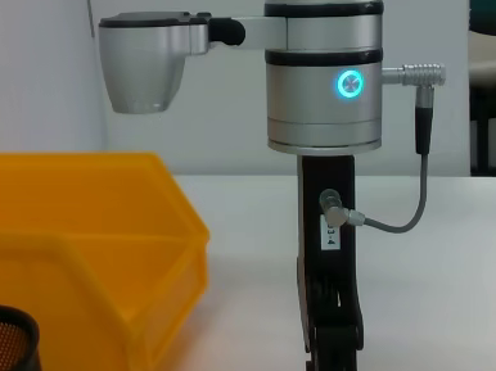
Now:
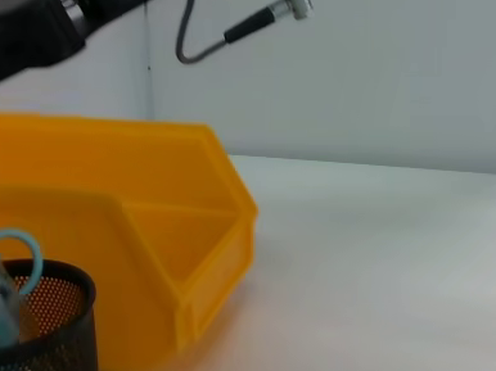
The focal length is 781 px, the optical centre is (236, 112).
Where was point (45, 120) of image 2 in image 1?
out of view
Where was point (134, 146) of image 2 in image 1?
[82, 179]
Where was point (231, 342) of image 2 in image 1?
[189, 367]
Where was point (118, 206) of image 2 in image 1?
[63, 243]
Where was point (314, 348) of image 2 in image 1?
[270, 367]
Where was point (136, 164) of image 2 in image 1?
[85, 197]
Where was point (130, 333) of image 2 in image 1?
[84, 368]
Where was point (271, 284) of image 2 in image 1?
[228, 305]
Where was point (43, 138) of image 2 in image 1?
out of view
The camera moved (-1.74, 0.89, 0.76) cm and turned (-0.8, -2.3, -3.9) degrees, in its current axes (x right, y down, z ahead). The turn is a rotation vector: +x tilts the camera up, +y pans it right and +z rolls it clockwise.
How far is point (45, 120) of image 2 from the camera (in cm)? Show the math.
In image 1: out of view, so can't triangulate
Estimated depth ≈ 57.4 cm
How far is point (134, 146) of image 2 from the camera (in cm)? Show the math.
In image 1: (82, 179)
Lens distortion: small
With the camera's turn undone = (82, 179) rotated by (0.8, 2.3, 3.9) degrees = (111, 158)
Shift in x = 111 - 134 = -23 px
Pixels from centre = 111 - 236 = -125 px
Depth = (focal length · move right - pixels from centre · move ahead) / shift = (781 · (-1.74) - (-125) · 0.76) / (-23) = (-1358.94 - (-95)) / (-23) = -1263.94 / (-23) = 55.0 cm
